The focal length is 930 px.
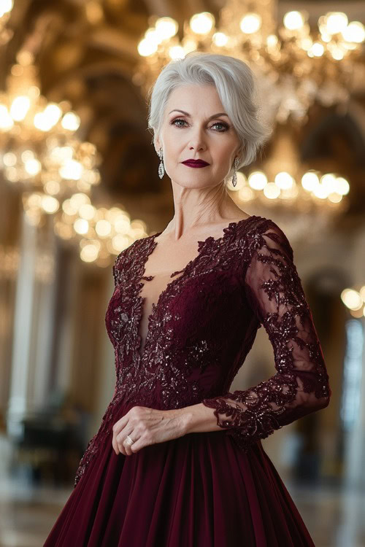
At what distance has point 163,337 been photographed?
222 cm

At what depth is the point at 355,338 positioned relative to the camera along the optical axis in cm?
2739

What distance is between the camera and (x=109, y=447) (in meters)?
2.28

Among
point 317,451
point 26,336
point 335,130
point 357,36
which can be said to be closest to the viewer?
point 357,36

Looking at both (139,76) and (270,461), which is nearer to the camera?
(270,461)

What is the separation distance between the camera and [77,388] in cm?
2414

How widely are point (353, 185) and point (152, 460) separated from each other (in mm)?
22542

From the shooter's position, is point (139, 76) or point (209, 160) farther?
point (139, 76)

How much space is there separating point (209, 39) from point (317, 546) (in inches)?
216

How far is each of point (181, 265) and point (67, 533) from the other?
2.30 feet

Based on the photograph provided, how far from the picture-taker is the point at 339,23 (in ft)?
31.7

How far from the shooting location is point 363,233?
985 inches

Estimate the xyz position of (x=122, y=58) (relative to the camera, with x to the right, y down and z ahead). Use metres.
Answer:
(-1.01, -3.62, 15.66)

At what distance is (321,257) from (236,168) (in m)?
24.1

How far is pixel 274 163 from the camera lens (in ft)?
45.1

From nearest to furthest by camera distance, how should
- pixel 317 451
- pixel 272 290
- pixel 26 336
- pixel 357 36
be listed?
pixel 272 290
pixel 357 36
pixel 26 336
pixel 317 451

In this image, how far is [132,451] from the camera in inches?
80.3

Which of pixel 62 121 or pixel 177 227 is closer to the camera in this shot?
pixel 177 227

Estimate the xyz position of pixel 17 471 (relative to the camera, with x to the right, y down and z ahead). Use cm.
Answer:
(-275, 331, 1552)

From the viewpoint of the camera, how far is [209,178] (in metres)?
2.28

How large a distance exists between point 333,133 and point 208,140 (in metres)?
20.4

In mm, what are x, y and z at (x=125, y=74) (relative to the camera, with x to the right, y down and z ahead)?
(-997, -3507, 16391)

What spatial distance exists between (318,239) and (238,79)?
23523mm
